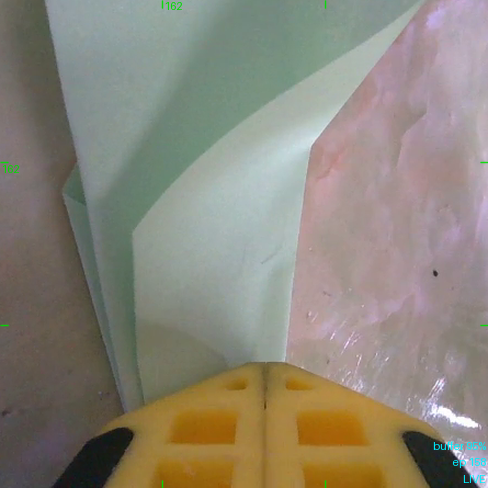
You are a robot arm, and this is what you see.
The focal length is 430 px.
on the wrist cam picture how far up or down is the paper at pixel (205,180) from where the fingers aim up by 4.0 cm
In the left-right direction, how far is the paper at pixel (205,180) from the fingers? left by 1.1 cm
